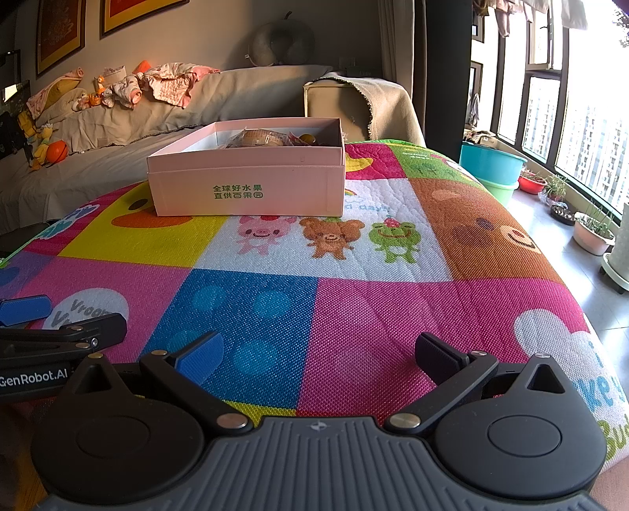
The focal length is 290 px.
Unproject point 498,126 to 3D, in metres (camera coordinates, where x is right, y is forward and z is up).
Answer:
(2.337, 2.981, 1.775)

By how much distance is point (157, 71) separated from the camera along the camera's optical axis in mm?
1065

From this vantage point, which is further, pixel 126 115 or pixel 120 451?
pixel 126 115

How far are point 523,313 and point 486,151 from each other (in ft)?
4.030

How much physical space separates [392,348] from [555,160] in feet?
10.274

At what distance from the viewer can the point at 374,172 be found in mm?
376

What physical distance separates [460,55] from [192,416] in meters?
1.337

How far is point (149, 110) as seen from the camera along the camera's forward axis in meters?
1.183

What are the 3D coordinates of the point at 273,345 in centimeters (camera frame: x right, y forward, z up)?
(-2.5, 15.4, -4.4)

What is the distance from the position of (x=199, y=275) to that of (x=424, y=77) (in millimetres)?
1014

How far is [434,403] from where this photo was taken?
60 millimetres

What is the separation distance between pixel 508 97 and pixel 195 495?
4115 mm

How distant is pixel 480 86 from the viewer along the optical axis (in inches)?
104.37

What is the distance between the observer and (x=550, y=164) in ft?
6.874

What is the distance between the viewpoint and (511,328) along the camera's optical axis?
0.496ft

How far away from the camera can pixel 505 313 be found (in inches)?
6.38

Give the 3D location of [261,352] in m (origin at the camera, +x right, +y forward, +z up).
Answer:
(-0.030, 0.150, -0.047)

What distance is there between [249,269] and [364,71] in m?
1.229

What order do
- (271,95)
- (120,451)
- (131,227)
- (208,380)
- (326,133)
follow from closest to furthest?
(120,451), (208,380), (131,227), (326,133), (271,95)

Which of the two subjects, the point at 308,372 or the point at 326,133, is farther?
the point at 326,133

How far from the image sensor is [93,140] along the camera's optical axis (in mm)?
1269

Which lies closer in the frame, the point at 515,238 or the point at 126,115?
the point at 515,238

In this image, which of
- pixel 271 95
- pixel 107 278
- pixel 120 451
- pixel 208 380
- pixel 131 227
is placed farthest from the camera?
pixel 271 95
